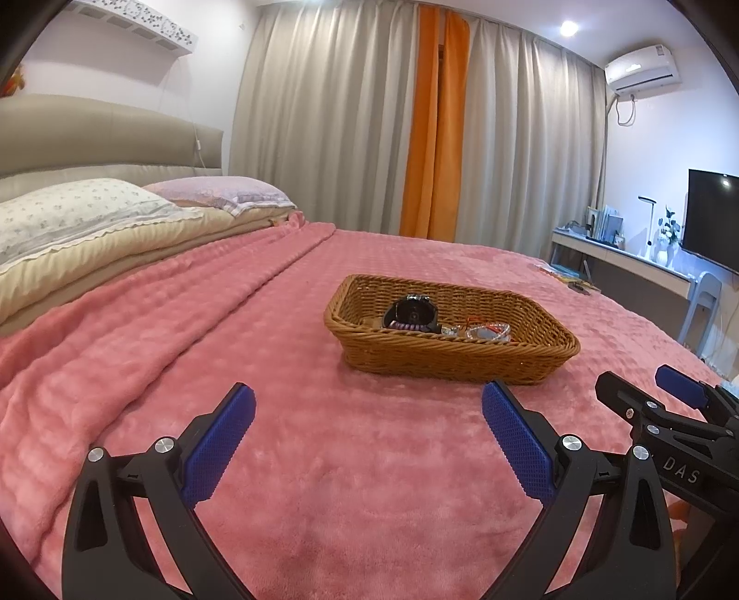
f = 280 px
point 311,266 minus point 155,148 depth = -19.3 centimeters
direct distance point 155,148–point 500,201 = 222.6 centimeters
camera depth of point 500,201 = 189.2 centimeters
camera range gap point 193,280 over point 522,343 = 19.7 centimeters
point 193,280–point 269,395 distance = 34.0 centimeters
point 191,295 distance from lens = 39.6 centimeters
